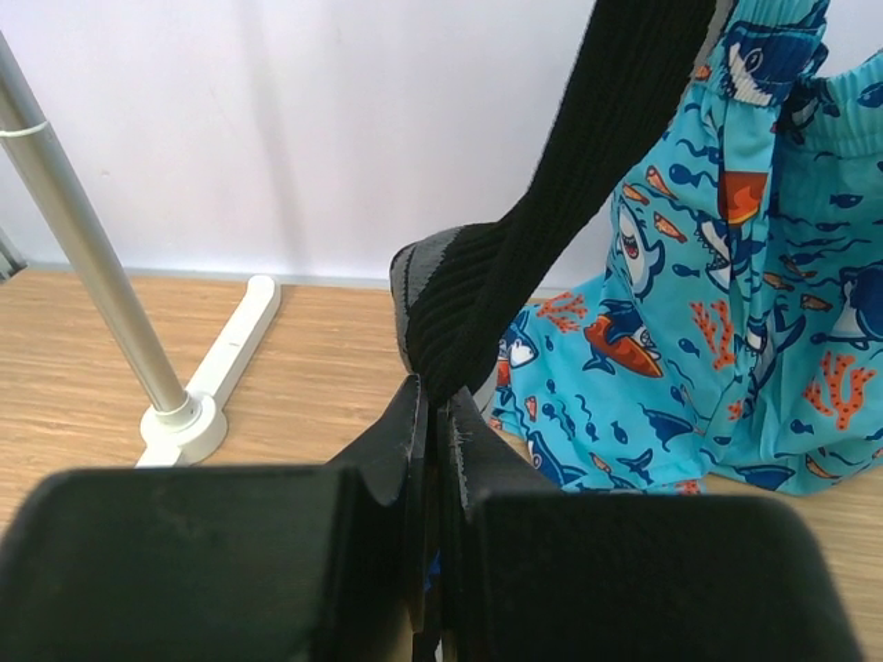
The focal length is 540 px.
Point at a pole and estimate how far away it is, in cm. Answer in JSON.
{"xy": [37, 157], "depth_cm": 26.2}
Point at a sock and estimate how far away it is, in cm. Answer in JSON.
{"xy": [461, 282], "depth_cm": 12.0}
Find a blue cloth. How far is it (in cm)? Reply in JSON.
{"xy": [722, 352], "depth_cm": 30.9}
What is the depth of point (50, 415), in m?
0.461
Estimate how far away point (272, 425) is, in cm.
43.5
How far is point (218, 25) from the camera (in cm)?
45.3
